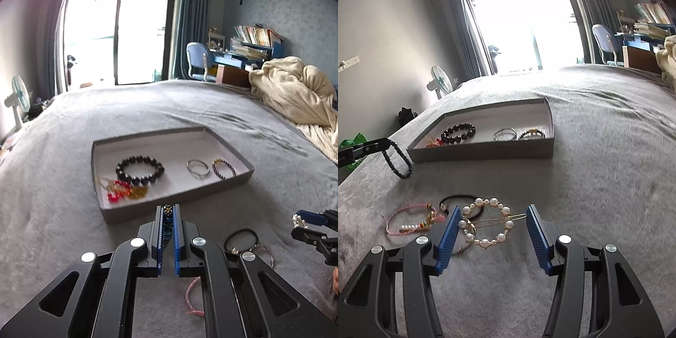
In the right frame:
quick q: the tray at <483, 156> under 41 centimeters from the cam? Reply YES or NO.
YES.

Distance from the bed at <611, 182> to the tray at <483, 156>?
Around 199 millimeters.

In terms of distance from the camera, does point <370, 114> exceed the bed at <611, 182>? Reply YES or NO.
YES.

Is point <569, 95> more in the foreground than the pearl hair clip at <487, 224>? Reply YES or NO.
NO.

